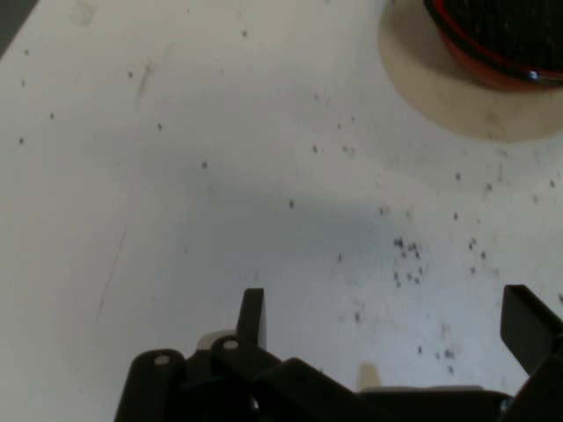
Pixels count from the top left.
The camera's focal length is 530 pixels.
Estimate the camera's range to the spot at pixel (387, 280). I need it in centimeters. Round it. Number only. 32
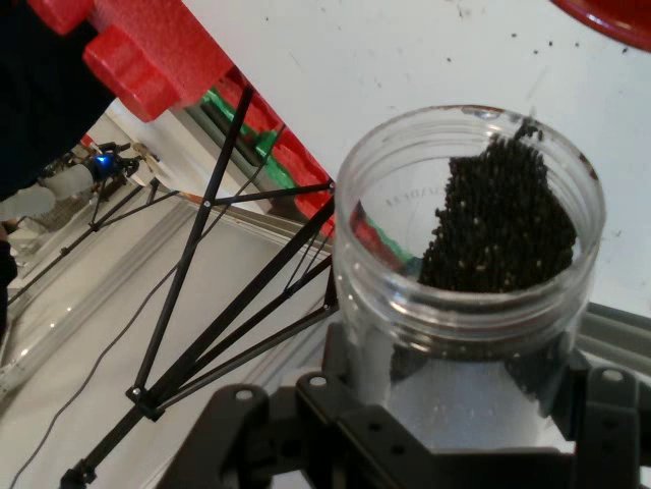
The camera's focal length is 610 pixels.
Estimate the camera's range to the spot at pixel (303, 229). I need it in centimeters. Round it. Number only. 96
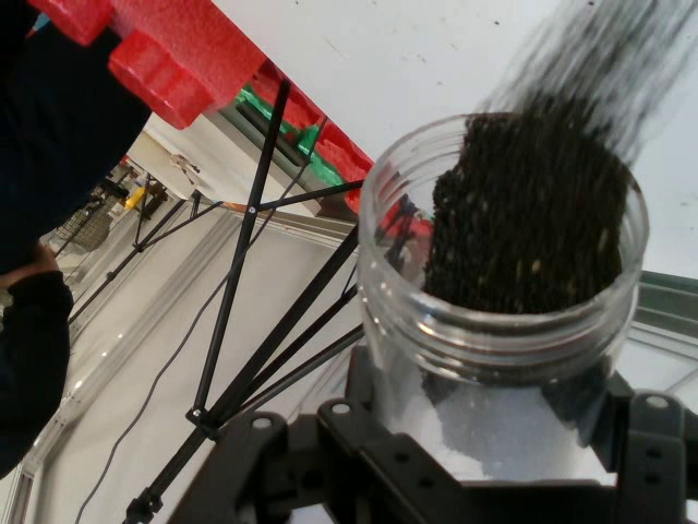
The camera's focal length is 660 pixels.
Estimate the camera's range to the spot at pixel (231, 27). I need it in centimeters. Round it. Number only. 77
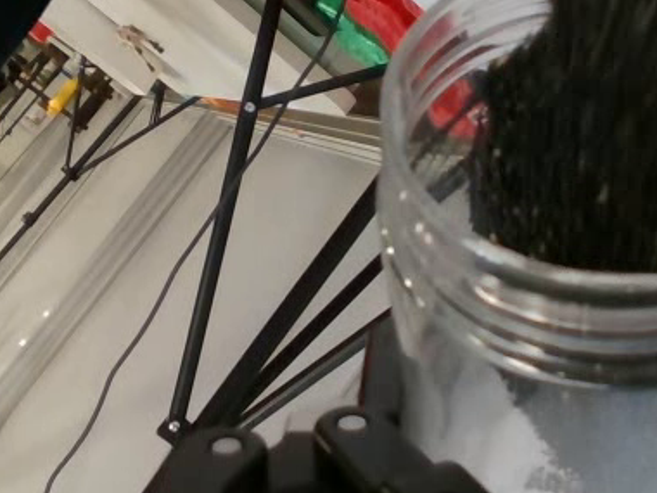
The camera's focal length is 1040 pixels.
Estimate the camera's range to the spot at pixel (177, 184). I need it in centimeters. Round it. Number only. 281
